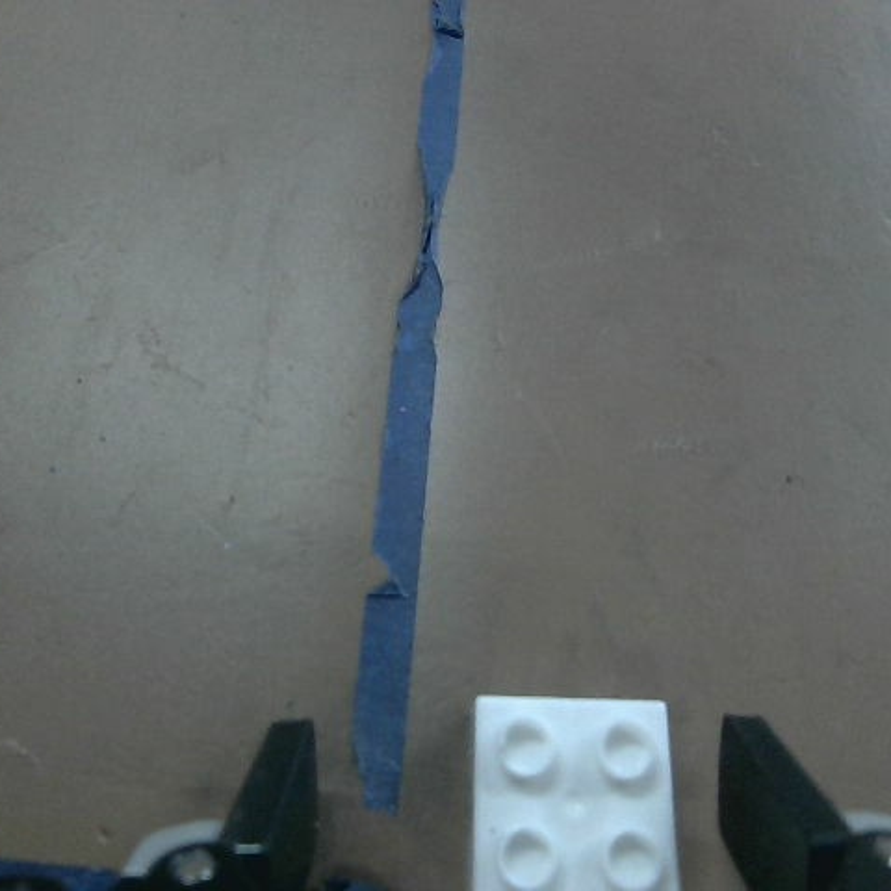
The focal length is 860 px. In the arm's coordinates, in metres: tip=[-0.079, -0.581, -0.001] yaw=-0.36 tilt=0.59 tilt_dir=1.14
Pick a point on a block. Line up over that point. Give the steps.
Block: pixel (572, 806)
Where the gripper would land: (514, 756)
Offset right in the image ≈ 0.007 m
Offset up in the image ≈ -0.011 m
Image right, in the arm's axes = (cos(yaw), sin(yaw)) = (cos(-0.36), sin(-0.36)) = (0.936, -0.352)
Image up, in the arm's axes = (-sin(yaw), cos(yaw)) = (0.352, 0.936)
Move = offset right × image right + offset up × image up = 0.007 × (0.936, -0.352) + (-0.011) × (0.352, 0.936) = (0.003, -0.013) m
Goal = tip + move = (-0.079, -0.581) + (0.003, -0.013) = (-0.076, -0.594) m
Length of the move = √(0.003² + (-0.013)²) = 0.013 m
Lined up before moving (within 0.02 m)? 0.013 < 0.02, so yes
